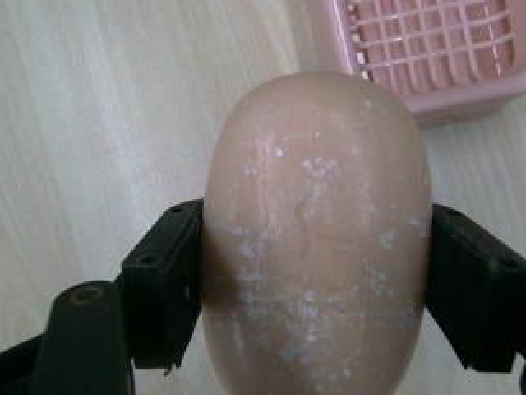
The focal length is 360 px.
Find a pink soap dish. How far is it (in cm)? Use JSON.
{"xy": [459, 53], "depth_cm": 14.6}
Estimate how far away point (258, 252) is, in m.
0.07
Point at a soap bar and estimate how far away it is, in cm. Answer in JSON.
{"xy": [319, 198], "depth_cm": 6.9}
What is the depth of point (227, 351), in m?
0.08
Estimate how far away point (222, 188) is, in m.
0.07
